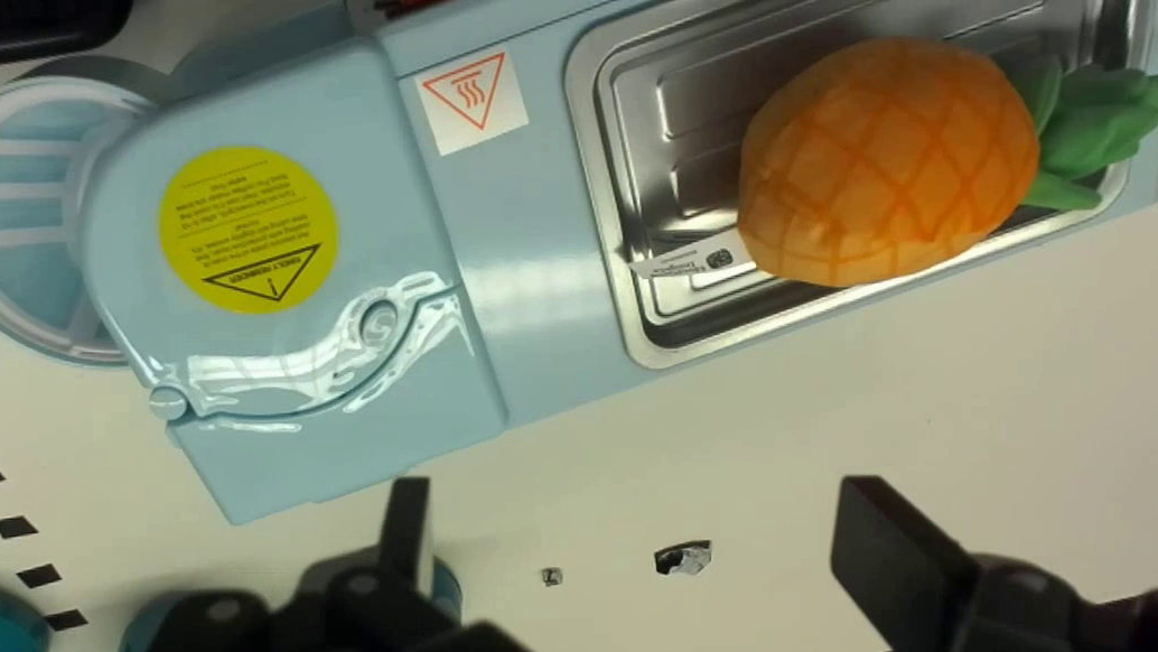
The vector from the white counter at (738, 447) to the yellow label at (249, 230) has a length of 47.5 centimetres.
Given the small round stud and the white counter, the farther one from the lens is the white counter.
Relative to the camera, the yellow label sits at a depth of 30.7 centimetres.
The breadth of the yellow label is about 6.5 centimetres.
From the look of it, the lid is 30.8 centimetres from the camera.
The distance separating the small round stud at (168, 403) and the lid at (369, 202) is roughly 12.0 centimetres.
